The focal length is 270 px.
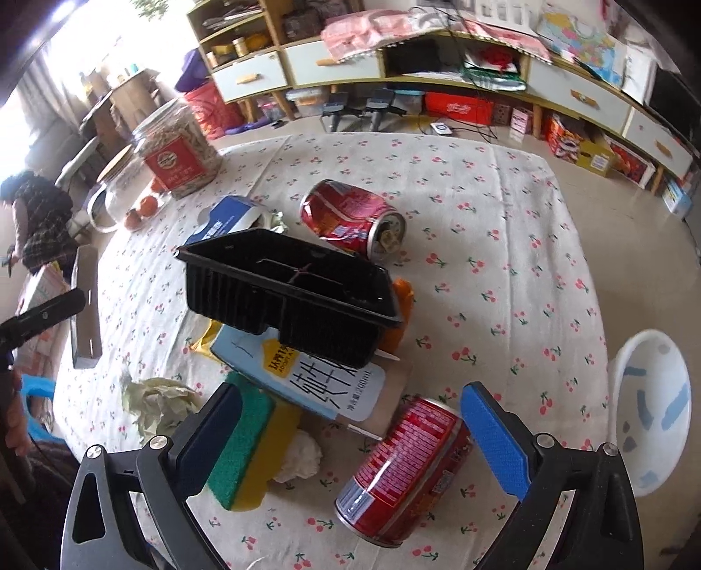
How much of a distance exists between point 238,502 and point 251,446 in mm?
43

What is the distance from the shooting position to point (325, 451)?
0.567ft

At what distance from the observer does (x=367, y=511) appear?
11.1cm

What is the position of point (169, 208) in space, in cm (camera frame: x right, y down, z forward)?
(-29.7, -16.3, 34.3)

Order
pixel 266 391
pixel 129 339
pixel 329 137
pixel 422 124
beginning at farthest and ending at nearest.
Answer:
pixel 422 124
pixel 329 137
pixel 129 339
pixel 266 391

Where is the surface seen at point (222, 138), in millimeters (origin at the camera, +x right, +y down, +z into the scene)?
(-702, -921, 1128)

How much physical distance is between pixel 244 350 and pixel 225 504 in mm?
102

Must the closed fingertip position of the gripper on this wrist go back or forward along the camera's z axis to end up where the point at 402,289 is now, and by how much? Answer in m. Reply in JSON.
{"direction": "forward", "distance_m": 0.049}

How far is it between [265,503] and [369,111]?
1141mm

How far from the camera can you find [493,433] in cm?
7.7

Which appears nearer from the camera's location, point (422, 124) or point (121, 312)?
point (121, 312)

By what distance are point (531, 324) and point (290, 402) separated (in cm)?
19.0

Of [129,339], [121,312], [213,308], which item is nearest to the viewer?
[213,308]

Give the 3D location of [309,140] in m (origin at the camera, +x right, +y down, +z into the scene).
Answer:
(-0.064, -0.249, 0.340)

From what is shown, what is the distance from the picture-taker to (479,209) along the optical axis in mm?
238

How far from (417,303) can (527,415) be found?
12.4 cm

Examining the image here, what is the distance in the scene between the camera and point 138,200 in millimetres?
406

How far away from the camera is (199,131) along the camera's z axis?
296 mm

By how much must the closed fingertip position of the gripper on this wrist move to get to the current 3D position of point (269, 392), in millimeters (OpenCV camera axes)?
(-50, 13, 20)

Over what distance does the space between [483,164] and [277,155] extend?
0.917ft

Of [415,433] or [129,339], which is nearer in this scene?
[415,433]

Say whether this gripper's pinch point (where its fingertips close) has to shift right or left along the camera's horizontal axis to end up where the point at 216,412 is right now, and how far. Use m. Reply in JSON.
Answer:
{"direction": "left", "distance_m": 0.050}

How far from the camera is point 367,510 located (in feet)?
0.365

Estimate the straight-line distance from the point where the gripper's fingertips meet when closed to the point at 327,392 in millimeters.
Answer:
23

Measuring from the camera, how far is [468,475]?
0.484 ft

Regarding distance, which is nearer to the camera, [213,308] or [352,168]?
[213,308]

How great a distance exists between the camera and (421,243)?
0.234 meters
